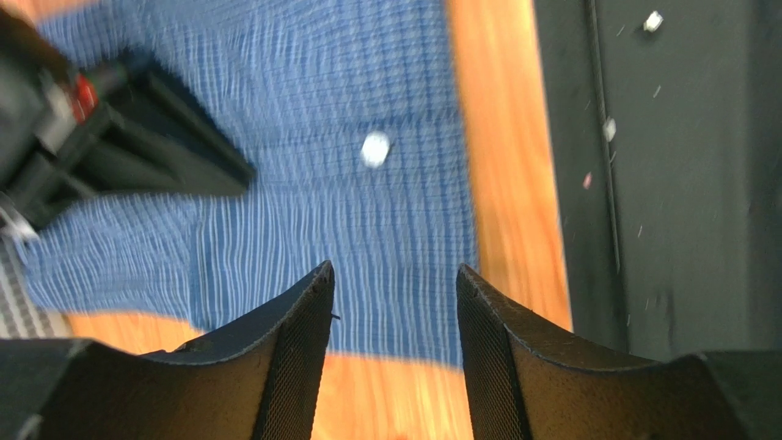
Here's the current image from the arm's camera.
**Left or right of the gripper: the white button located at [376, 147]?**
left

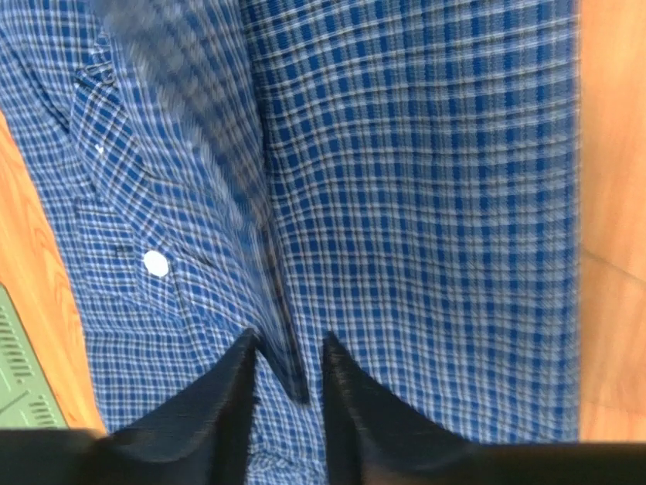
**Left or right of the gripper: the white button located at [155, 261]?**
left

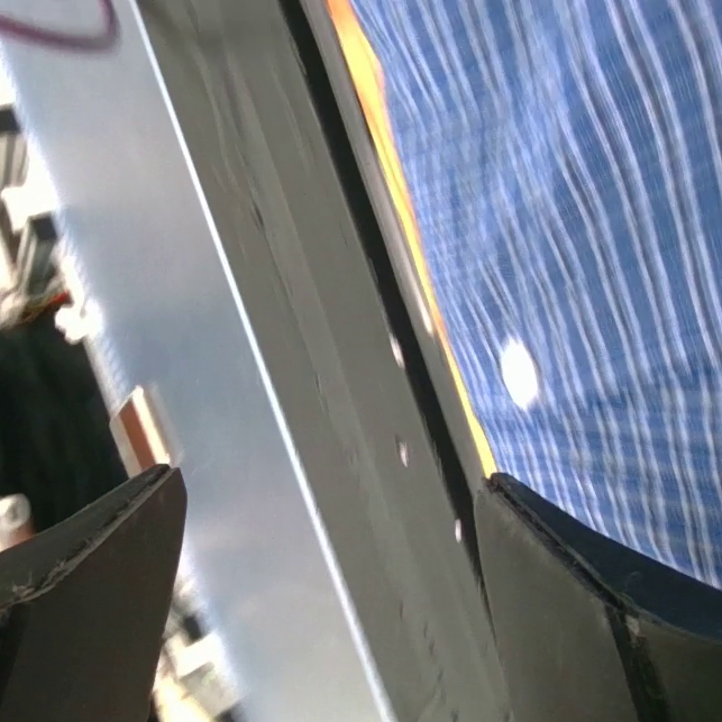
**Left or right of the gripper: the white button located at [515, 363]?**
right

